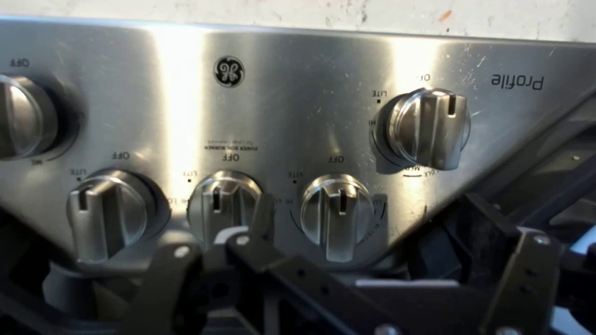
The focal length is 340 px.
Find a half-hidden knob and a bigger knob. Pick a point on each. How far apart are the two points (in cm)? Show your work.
Half-hidden knob: pixel (110, 207), depth ≈ 16.9 cm
Bigger knob: pixel (427, 123), depth ≈ 17.1 cm
Difference across the image ≈ 16.2 cm
Depth difference = 17.1 - 16.9 = 0.2 cm
Distance = sqrt(difference across the image^2 + depth difference^2) = sqrt(16.2^2 + 0.2^2) = 16.2 cm
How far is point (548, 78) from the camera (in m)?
0.203
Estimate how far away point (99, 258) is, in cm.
16.7
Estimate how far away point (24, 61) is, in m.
0.179
